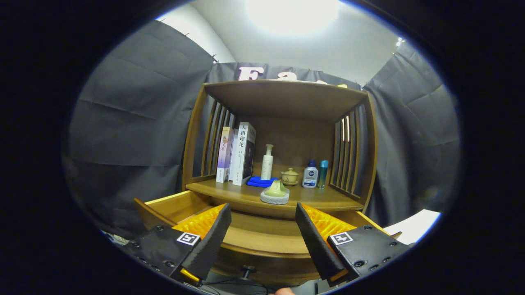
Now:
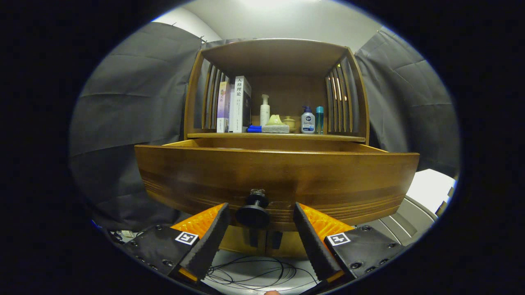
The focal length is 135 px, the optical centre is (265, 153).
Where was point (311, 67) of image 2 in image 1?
[321, 113]
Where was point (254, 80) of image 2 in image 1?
[260, 122]
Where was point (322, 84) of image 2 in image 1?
[331, 131]
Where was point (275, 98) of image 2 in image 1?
[280, 144]
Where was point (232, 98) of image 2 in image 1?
[234, 145]
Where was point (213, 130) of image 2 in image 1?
[213, 177]
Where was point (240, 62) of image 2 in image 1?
[247, 102]
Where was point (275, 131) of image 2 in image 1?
[273, 202]
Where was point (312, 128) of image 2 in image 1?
[314, 183]
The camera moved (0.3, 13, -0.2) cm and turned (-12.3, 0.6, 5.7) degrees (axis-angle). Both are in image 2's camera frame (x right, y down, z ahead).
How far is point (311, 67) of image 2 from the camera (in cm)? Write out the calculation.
Same point in image 1: (321, 113)
Lens distortion: too large to triangulate
Estimated depth ≈ 48.8 cm
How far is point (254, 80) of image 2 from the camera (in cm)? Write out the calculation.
Same point in image 1: (260, 122)
Lens distortion: too large to triangulate
Estimated depth ≈ 63.2 cm
